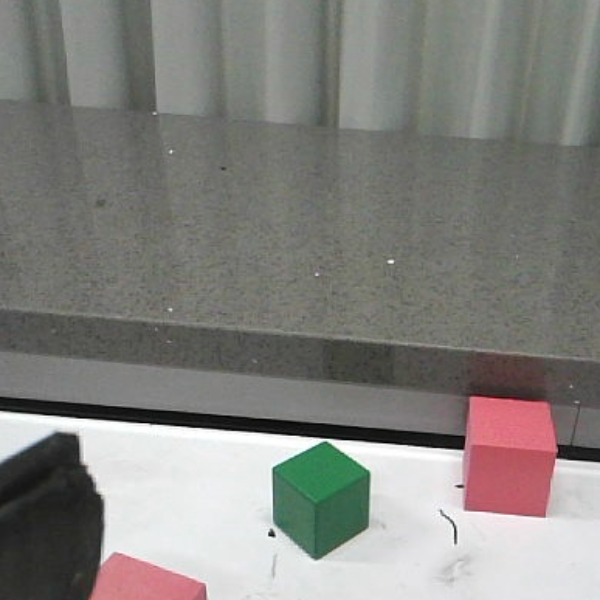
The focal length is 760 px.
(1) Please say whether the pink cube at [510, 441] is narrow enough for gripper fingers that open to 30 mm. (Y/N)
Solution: N
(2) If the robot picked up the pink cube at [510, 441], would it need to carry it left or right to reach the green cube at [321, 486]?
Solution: left
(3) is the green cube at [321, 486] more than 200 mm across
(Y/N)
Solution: N
